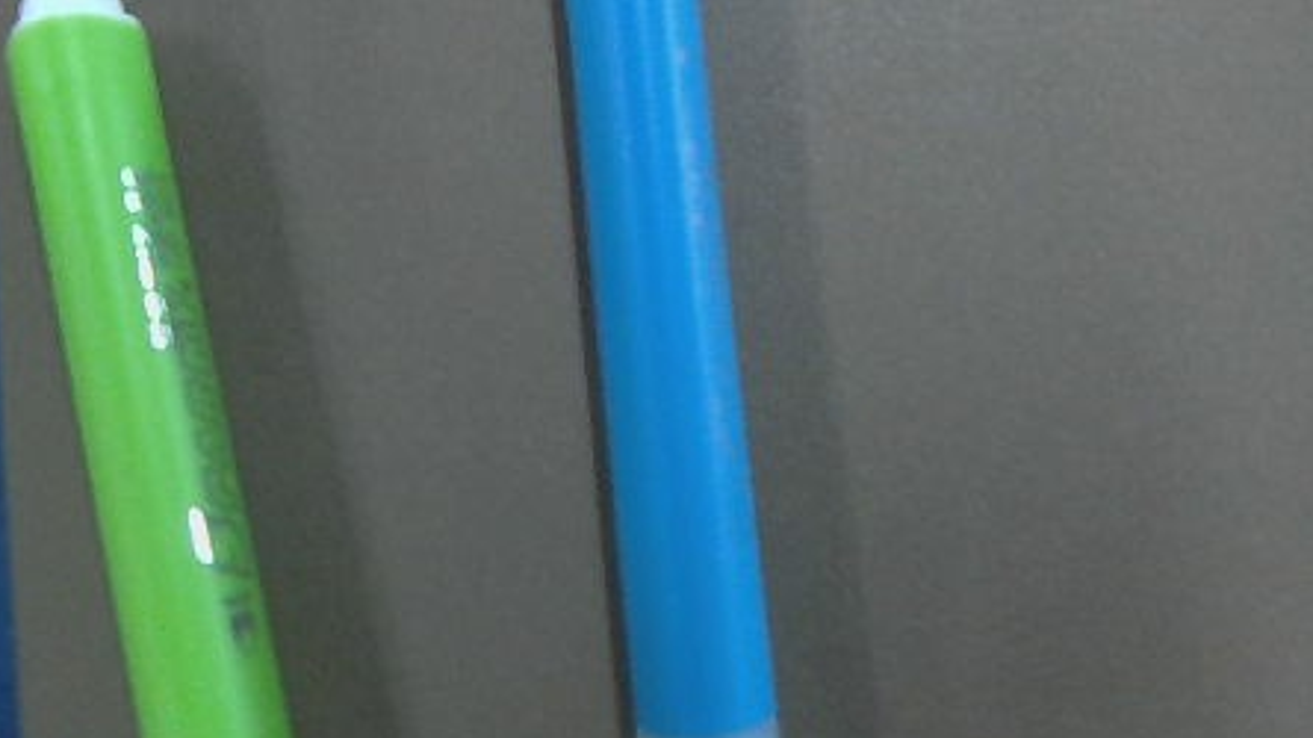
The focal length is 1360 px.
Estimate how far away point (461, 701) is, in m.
0.151
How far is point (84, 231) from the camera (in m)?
0.149
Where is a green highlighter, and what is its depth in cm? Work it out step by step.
Location: (149, 402)
Edges: (92, 484), (231, 455)
Span in the image = √((231 − 92)² + (484 − 455)²) = 142 px
Physical span ≈ 1.5 cm
Depth = focal length × physical span / span in the image = 1360 × 1.5 / 142 = 14.4 cm
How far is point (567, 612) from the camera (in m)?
0.153
